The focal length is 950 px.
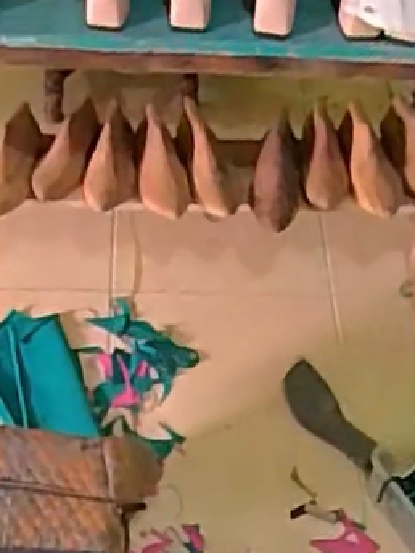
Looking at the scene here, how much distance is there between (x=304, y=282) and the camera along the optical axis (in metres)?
1.765

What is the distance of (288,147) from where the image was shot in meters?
1.690

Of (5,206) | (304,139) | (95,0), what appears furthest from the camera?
(304,139)

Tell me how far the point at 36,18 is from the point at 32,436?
0.521 meters

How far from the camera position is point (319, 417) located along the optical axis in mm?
1524

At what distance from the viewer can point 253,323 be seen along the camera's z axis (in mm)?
1697

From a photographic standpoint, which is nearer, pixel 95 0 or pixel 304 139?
pixel 95 0

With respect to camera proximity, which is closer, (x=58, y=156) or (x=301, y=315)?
(x=58, y=156)

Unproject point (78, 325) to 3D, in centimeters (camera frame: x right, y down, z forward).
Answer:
(-22.9, 8.7, 167.0)

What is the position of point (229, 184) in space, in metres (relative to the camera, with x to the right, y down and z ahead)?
(0.035, -0.146, 1.533)

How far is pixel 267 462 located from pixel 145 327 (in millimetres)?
344

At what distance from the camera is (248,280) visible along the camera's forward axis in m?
1.733

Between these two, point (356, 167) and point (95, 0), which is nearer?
point (95, 0)

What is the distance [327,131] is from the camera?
5.378 feet

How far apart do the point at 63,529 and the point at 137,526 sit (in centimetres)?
30.6

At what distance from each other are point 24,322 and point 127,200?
0.304 metres

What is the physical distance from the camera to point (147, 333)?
1.657 meters

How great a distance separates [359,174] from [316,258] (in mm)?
243

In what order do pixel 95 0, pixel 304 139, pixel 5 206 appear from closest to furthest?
pixel 95 0 → pixel 5 206 → pixel 304 139

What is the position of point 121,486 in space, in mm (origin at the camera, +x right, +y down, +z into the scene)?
(-108, 263, 1165)

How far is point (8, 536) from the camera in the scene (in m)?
1.096

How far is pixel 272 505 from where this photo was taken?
1441mm

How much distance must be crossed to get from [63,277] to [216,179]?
0.368m
